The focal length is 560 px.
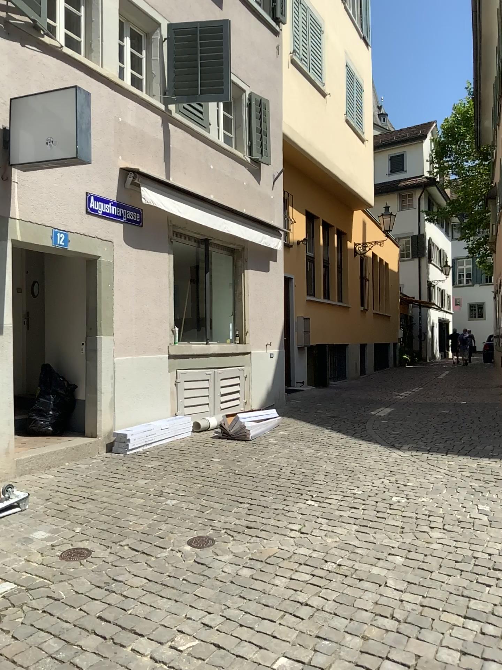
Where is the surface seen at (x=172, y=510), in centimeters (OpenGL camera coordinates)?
(-59, -132, -415)

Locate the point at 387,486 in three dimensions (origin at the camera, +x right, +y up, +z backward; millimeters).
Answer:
(1151, -1311, -4762)

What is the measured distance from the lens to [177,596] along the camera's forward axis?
286 cm

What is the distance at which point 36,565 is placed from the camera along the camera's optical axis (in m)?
3.17

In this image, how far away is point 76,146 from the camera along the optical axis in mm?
4598

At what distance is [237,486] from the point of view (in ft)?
15.4

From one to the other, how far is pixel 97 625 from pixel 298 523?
1.68m

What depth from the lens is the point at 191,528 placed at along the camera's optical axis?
3.79m

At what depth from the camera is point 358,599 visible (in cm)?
288

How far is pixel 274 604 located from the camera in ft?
9.23

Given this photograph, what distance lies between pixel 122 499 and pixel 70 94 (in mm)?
3331

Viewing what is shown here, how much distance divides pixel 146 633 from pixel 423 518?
2.33 m

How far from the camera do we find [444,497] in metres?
4.55

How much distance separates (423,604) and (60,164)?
13.4ft

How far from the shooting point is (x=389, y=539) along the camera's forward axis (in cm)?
368

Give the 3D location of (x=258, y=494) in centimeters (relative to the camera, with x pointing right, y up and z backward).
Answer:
(5, -130, -449)
